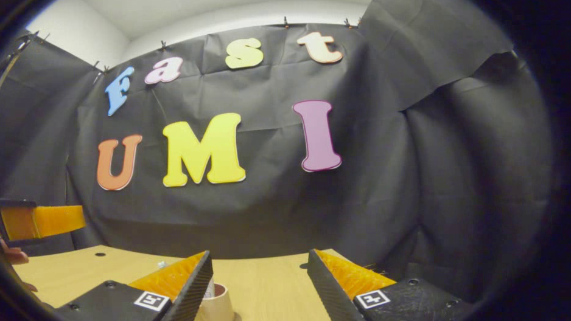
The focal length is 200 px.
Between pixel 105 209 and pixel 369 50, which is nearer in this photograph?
pixel 105 209

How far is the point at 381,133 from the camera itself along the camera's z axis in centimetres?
72.2

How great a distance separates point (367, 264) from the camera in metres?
0.603

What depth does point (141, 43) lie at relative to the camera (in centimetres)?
122.1

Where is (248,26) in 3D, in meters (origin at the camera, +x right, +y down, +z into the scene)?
(-0.206, -1.033, 1.000)

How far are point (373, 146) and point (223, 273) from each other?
749 mm

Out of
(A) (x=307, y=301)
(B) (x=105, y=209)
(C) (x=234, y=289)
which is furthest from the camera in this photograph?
(B) (x=105, y=209)

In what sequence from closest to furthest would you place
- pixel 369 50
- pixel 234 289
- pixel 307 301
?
pixel 307 301 → pixel 234 289 → pixel 369 50

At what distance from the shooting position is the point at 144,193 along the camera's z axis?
2.202ft

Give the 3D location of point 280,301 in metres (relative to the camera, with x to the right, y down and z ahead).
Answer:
(0.004, 0.372, 0.344)

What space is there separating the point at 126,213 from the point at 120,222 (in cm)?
7.1

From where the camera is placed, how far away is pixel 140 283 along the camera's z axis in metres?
0.067

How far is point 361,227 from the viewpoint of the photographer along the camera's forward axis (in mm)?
648

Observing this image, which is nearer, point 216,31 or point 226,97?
point 226,97

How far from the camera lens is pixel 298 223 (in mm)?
676

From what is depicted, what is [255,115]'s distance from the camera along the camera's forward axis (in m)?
0.785

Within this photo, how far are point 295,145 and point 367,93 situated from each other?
0.445 m

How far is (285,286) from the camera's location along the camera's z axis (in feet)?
1.382

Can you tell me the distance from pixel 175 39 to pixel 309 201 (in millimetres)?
1545

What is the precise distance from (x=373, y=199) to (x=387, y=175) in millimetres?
118

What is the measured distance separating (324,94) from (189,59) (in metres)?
0.824

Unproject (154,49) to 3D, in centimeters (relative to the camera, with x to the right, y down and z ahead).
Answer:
(-92.2, -96.4, 97.0)

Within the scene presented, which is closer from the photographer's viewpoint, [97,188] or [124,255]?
[124,255]
